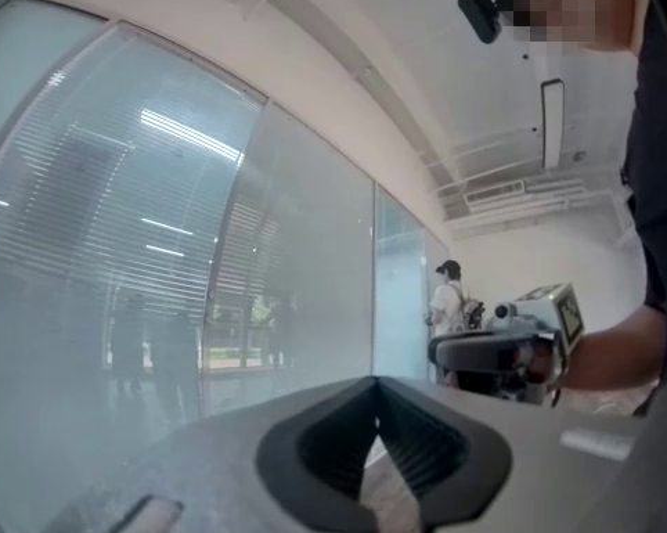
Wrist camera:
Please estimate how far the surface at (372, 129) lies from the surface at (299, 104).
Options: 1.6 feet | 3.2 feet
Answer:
3.2 feet
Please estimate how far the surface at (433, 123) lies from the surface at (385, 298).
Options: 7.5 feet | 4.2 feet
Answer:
7.5 feet
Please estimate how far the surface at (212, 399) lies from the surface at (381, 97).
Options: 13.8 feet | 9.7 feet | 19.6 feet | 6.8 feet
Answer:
9.7 feet
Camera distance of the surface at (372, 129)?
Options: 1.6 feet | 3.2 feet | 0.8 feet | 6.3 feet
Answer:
6.3 feet
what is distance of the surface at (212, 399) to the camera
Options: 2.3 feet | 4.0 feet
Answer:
2.3 feet
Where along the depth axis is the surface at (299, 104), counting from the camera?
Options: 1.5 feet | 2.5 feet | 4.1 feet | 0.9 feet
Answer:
4.1 feet
